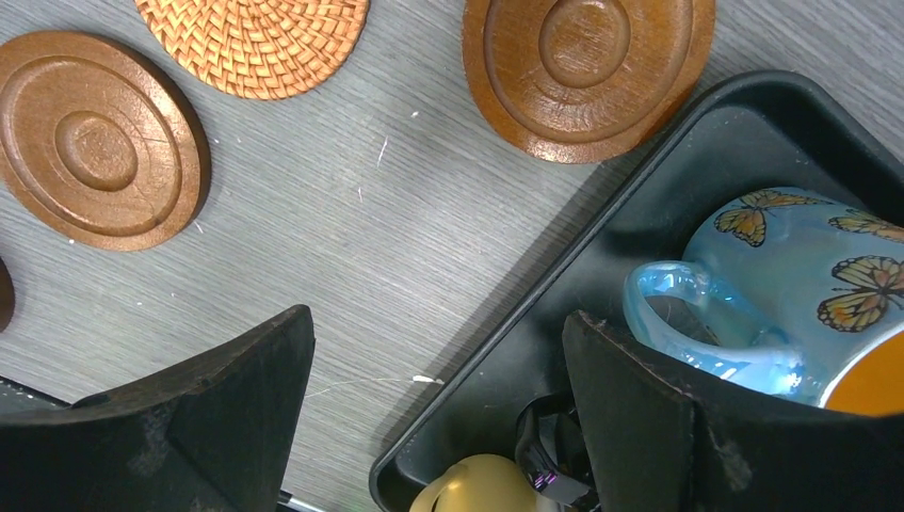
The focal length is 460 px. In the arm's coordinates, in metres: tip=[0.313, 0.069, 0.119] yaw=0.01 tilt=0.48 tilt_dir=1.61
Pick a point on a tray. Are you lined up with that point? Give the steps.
Tray: at (763, 133)
Spot straight below the gripper: (442, 217)
Gap right in the picture ~ 0.158 m
Gap up in the picture ~ 0.046 m
Picture right, in the arm's axes = (cos(yaw), sin(yaw)) = (cos(0.01), sin(0.01)) = (1.000, 0.010)
Picture up, in the arm's axes = (-sin(yaw), cos(yaw)) = (-0.010, 1.000)
Move = gap right * picture right + gap up * picture up = 0.158 * (1.000, 0.010) + 0.046 * (-0.010, 1.000) = (0.158, 0.048) m
New position = tip + move = (0.313, 0.069) + (0.158, 0.048) = (0.471, 0.117) m
Distance to move = sqrt(0.158**2 + 0.048**2) = 0.165 m
Lined up (within 0.02 m)? 0.165 >= 0.02, so no
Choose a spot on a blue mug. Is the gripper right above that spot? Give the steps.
Blue mug: at (786, 277)
Spot straight below the gripper: (442, 217)
Gap right in the picture ~ 0.135 m
Gap up in the picture ~ 0.001 m
Picture right, in the arm's axes = (cos(yaw), sin(yaw)) = (cos(0.01), sin(0.01)) = (1.000, 0.010)
Picture up, in the arm's axes = (-sin(yaw), cos(yaw)) = (-0.010, 1.000)
Move = gap right * picture right + gap up * picture up = 0.135 * (1.000, 0.010) + 0.001 * (-0.010, 1.000) = (0.135, 0.002) m
New position = tip + move = (0.313, 0.069) + (0.135, 0.002) = (0.448, 0.071) m
Distance to move = sqrt(0.135**2 + 0.002**2) = 0.135 m
Lined up (within 0.02 m)? 0.135 >= 0.02, so no
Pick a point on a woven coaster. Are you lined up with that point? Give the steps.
Woven coaster: at (261, 47)
Spot straight below the gripper: (442, 217)
Gap right in the picture ~ -0.083 m
Gap up in the picture ~ 0.084 m
Picture right, in the arm's axes = (cos(yaw), sin(yaw)) = (cos(0.01), sin(0.01)) = (1.000, 0.010)
Picture up, in the arm's axes = (-sin(yaw), cos(yaw)) = (-0.010, 1.000)
Move = gap right * picture right + gap up * picture up = -0.083 * (1.000, 0.010) + 0.084 * (-0.010, 1.000) = (-0.084, 0.083) m
New position = tip + move = (0.313, 0.069) + (-0.084, 0.083) = (0.229, 0.152) m
Distance to move = sqrt((-0.084)**2 + 0.083**2) = 0.118 m
Lined up (within 0.02 m)? 0.118 >= 0.02, so no
